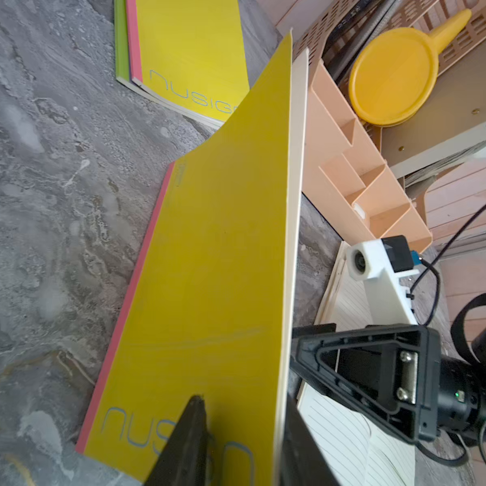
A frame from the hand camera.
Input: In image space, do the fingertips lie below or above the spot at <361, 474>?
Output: above
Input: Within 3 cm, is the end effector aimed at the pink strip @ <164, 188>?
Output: no
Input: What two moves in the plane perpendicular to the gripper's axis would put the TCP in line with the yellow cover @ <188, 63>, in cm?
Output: left by 5.5, up by 12.3
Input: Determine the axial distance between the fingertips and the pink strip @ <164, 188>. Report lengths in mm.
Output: 177
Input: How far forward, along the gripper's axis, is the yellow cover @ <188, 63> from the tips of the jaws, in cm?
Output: 28.6
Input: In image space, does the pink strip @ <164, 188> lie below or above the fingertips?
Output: above
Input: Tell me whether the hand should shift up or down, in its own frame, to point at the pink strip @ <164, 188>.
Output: up
